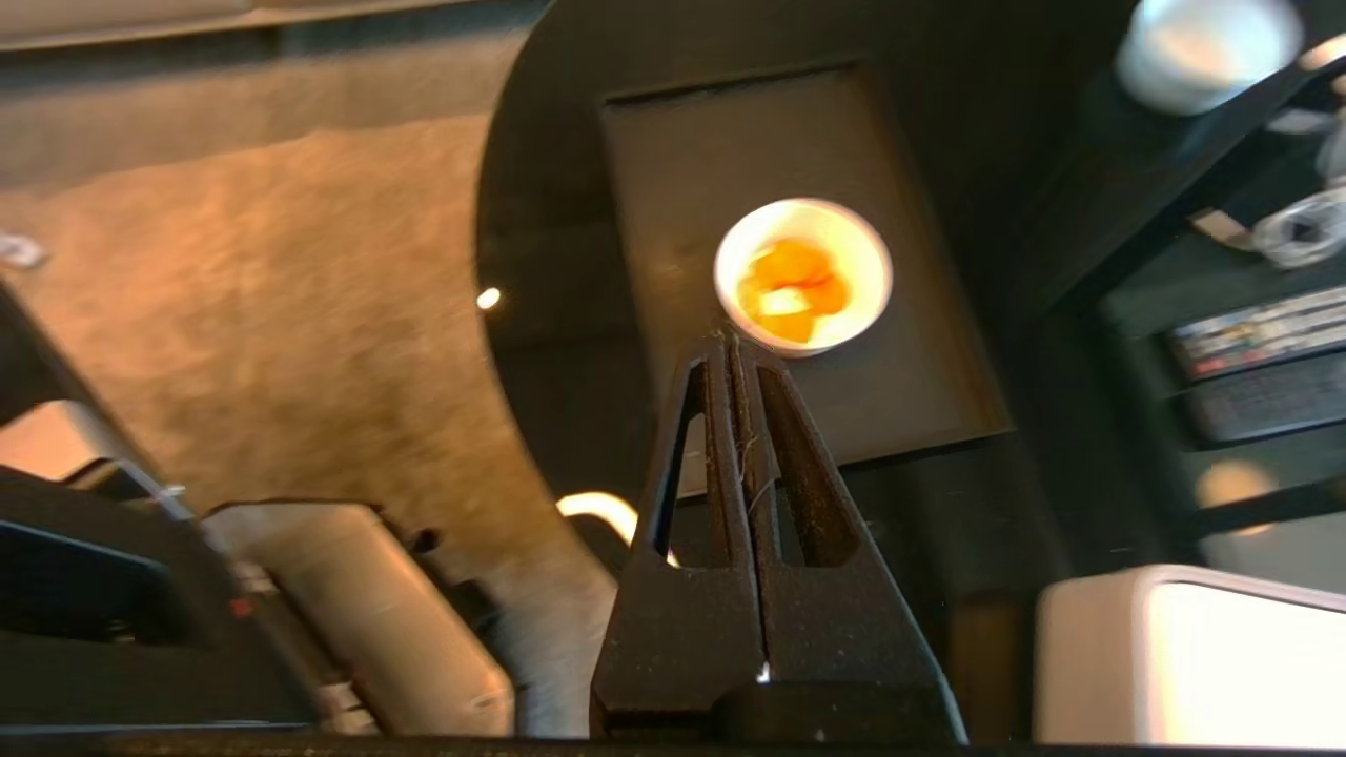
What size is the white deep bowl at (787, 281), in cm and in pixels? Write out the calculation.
True size ≈ 12.6 cm
Opposite edges: (725, 311), (880, 237)
Size in the image = √((880 − 725)² + (311 − 237)²) = 172 px
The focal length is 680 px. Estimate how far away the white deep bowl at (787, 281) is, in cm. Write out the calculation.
Depth = focal length × true size ÷ size in the image = 680 × 12.6 ÷ 172 = 49.8 cm
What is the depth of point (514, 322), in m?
0.534
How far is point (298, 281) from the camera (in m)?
1.049
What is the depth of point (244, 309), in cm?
103.6
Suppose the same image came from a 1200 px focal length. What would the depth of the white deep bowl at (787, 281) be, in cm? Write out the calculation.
Depth = focal length × true size ÷ size in the image = 1200 × 12.6 ÷ 172 = 87.9 cm
